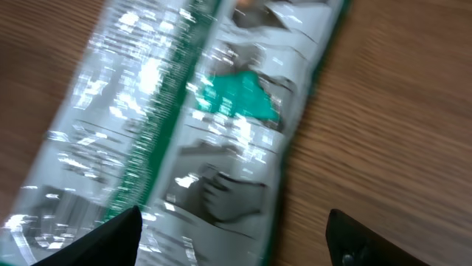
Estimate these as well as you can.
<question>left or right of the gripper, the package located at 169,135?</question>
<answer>For the package located at 169,135, it's left.</answer>
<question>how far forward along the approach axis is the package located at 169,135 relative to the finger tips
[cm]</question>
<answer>3.8 centimetres ahead.</answer>
